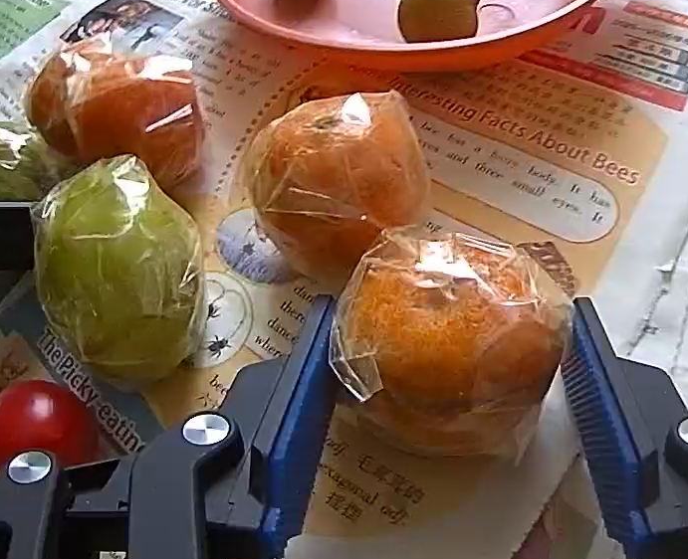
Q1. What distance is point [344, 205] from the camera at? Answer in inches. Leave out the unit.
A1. 4.9

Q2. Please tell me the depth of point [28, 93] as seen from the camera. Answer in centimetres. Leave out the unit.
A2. 17.7

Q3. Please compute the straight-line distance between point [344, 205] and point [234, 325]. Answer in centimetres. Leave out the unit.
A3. 4.7

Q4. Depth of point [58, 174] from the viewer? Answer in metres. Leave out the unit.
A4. 0.160

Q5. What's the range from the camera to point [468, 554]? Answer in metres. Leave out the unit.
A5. 0.112

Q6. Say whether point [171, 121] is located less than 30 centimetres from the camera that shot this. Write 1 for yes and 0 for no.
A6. 1

